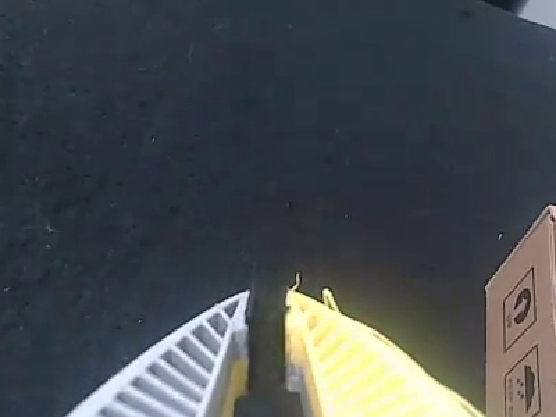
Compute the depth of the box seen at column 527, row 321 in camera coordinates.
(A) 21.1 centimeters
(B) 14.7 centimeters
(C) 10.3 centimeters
A
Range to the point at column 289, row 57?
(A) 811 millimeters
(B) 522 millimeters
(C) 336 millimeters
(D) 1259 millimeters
C
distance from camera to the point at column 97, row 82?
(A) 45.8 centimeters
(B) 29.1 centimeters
B
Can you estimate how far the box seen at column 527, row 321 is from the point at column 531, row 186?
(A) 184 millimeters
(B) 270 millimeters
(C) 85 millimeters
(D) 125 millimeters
D
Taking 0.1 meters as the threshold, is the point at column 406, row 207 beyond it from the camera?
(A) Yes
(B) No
A
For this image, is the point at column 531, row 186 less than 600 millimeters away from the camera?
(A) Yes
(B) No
A
